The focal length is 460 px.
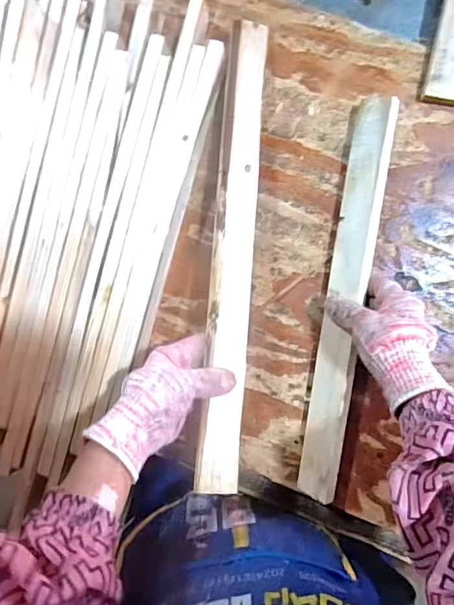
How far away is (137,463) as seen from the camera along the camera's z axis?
15.62 inches

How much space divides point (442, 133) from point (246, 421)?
0.382 metres

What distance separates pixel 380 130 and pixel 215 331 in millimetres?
267

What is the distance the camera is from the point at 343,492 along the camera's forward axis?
511 mm

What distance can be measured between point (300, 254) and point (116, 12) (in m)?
0.353

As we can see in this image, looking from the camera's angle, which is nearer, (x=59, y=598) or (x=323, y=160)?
(x=59, y=598)

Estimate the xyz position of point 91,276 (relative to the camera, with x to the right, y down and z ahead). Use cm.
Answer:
(-14.8, -2.8, 49.9)

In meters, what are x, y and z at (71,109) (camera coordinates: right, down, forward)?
(-0.170, -0.212, 0.502)

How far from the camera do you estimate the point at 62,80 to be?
50.2cm

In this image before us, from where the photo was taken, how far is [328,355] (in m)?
0.487

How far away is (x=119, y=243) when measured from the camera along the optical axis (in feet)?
1.629

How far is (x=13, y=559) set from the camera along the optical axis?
0.291m

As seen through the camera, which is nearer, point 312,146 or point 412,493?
point 412,493

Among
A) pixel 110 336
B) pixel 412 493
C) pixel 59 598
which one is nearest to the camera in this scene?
pixel 59 598

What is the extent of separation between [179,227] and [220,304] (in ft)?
0.405

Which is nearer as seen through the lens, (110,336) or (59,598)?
(59,598)

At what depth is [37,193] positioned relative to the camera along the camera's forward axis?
506mm

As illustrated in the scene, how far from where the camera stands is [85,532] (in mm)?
339

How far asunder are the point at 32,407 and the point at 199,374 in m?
0.212

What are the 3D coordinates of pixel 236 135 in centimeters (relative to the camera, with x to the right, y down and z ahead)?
(1.0, -17.6, 48.1)

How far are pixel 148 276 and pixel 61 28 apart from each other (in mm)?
288

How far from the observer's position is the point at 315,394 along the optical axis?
1.634ft

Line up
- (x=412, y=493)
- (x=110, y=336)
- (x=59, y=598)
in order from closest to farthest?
(x=59, y=598)
(x=412, y=493)
(x=110, y=336)
